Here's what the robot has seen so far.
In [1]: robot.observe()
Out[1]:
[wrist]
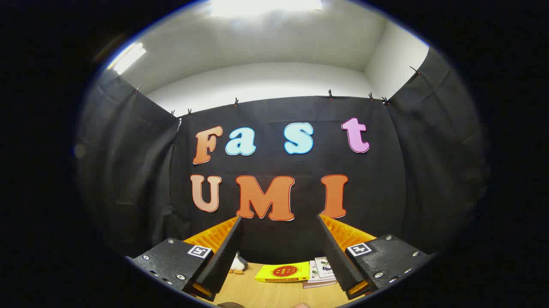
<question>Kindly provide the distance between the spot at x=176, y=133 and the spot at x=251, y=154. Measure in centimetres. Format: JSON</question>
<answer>{"estimate_cm": 92}</answer>
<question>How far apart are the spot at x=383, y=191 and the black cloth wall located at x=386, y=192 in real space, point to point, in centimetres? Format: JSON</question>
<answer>{"estimate_cm": 3}</answer>
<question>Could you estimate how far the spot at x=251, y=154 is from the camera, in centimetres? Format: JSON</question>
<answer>{"estimate_cm": 87}</answer>
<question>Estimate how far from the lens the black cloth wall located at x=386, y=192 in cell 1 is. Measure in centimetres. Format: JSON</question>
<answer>{"estimate_cm": 64}</answer>
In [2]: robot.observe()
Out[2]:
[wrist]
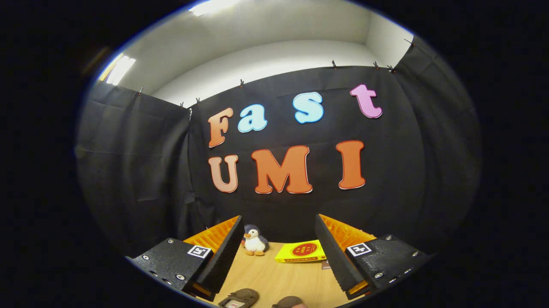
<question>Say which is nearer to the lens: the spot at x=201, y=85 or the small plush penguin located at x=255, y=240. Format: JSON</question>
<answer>{"estimate": "small plush penguin located at x=255, y=240"}</answer>
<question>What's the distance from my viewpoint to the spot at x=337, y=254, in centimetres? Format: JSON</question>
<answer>{"estimate_cm": 7}</answer>
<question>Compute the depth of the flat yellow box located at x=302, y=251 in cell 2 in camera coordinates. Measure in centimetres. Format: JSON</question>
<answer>{"estimate_cm": 50}</answer>
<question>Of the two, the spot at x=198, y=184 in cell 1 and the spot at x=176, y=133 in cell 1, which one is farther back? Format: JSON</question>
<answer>{"estimate": "spot at x=176, y=133 in cell 1"}</answer>
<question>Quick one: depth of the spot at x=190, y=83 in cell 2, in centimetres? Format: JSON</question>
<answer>{"estimate_cm": 149}</answer>
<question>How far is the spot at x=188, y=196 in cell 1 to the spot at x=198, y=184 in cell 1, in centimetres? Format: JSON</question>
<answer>{"estimate_cm": 17}</answer>
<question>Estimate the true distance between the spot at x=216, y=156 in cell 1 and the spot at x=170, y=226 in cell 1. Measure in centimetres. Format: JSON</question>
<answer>{"estimate_cm": 83}</answer>
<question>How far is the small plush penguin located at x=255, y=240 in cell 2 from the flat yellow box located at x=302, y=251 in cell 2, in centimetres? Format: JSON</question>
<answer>{"estimate_cm": 25}</answer>
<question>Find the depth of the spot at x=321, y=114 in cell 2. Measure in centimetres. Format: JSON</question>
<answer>{"estimate_cm": 75}</answer>
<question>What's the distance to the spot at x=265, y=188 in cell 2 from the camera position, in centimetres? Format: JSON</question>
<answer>{"estimate_cm": 85}</answer>
